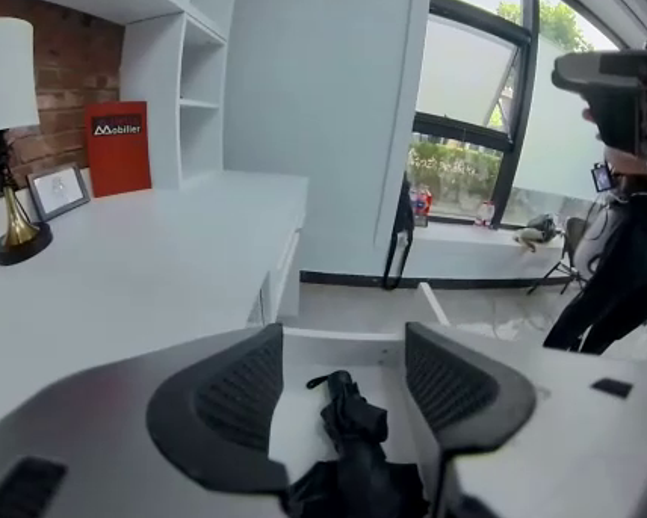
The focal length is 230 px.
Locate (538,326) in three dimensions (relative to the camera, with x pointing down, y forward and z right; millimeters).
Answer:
(627, 1365, 1652)

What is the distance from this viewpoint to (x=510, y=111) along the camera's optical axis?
1155 millimetres

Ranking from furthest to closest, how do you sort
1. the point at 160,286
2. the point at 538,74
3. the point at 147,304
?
the point at 538,74
the point at 160,286
the point at 147,304

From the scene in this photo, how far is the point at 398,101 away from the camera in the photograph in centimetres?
93.9

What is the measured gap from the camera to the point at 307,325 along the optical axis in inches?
49.95

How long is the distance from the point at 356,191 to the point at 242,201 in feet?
2.519

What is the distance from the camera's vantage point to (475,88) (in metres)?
1.147

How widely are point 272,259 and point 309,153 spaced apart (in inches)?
35.30

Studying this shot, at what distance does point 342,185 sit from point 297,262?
1.567 ft

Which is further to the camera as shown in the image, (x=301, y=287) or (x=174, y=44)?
(x=301, y=287)

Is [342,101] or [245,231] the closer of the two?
[245,231]

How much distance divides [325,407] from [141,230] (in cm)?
45.2

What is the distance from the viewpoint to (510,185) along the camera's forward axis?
4.570 ft

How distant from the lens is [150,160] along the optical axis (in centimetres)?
56.9

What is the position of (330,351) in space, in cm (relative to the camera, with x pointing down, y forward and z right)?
(16.3, 40.0, 1.0)

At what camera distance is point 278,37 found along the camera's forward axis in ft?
2.541

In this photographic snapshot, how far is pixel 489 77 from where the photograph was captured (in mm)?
1085
